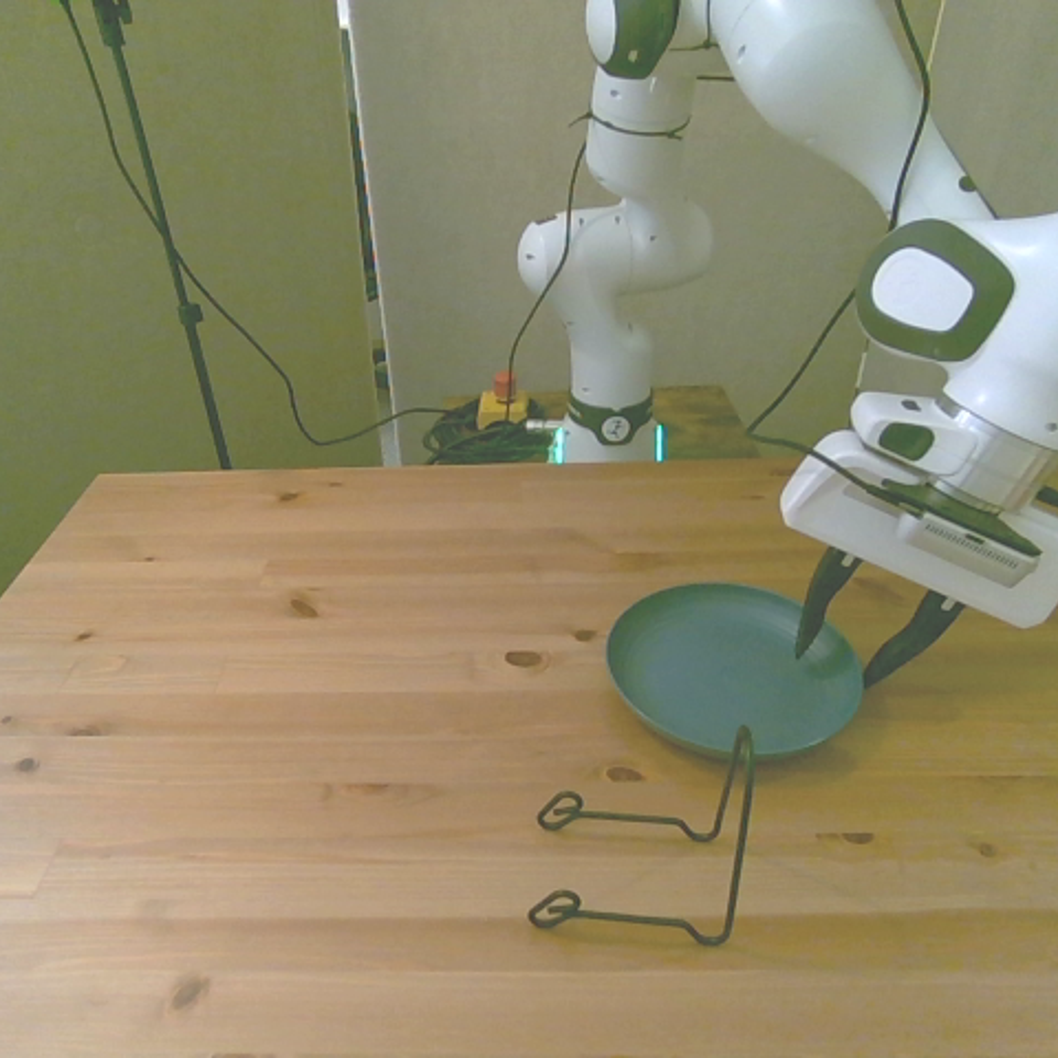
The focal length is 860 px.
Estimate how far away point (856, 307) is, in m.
0.604
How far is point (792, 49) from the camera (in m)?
0.630
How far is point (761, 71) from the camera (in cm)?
65.2
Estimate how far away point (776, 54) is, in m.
0.637
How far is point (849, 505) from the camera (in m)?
0.598
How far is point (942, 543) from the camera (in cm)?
59.2
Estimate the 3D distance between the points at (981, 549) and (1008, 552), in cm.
1.7
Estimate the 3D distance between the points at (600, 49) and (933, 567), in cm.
53.9
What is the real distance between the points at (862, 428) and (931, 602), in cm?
15.2
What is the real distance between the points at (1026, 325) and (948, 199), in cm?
19.5
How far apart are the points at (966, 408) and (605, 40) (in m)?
0.467
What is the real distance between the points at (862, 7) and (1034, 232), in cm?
22.8
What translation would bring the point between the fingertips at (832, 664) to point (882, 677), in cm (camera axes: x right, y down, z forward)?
3.1, 0.7, -1.8
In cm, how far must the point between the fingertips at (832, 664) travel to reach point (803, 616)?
5.3
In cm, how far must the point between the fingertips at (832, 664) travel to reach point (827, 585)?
7.6
